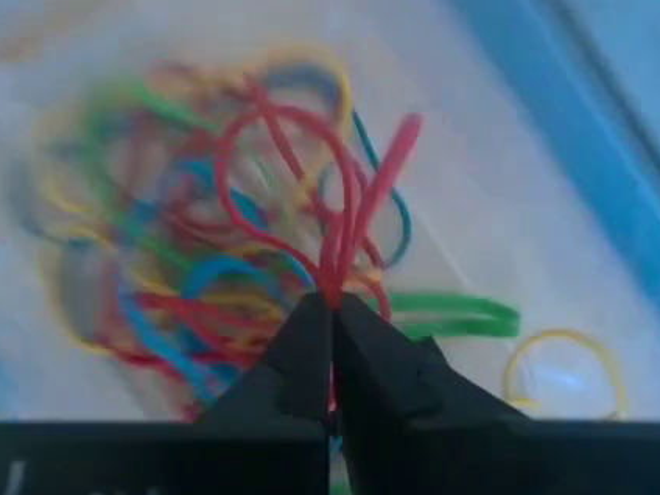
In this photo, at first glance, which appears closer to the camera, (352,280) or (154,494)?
(154,494)

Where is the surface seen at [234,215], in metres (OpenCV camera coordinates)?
(-0.032, -0.011, 0.165)

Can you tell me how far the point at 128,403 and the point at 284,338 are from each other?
9.9 centimetres

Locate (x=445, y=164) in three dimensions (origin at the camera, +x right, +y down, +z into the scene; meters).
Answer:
(0.041, -0.030, 0.190)

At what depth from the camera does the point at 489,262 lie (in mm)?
193

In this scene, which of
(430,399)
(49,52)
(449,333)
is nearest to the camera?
(430,399)

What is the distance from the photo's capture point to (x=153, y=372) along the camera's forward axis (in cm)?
15.8

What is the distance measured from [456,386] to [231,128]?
0.124 metres

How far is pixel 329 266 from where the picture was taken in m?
0.169

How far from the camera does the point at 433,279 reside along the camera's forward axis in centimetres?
18.7

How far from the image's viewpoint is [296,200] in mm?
172

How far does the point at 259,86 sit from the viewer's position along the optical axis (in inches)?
6.72

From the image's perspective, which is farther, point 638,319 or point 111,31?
point 638,319

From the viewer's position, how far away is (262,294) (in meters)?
0.159

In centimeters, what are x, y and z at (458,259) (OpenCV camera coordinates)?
(4.5, 0.4, 19.0)

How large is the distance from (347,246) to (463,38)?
0.090 meters

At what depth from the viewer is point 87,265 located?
15.3 centimetres

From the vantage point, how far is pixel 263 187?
0.557ft

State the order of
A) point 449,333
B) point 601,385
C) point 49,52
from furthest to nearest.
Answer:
1. point 601,385
2. point 449,333
3. point 49,52

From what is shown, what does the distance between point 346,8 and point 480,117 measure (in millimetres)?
63

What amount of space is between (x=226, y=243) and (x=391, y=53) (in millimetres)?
91

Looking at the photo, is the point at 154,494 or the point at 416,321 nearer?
the point at 154,494

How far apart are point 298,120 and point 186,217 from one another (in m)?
0.051
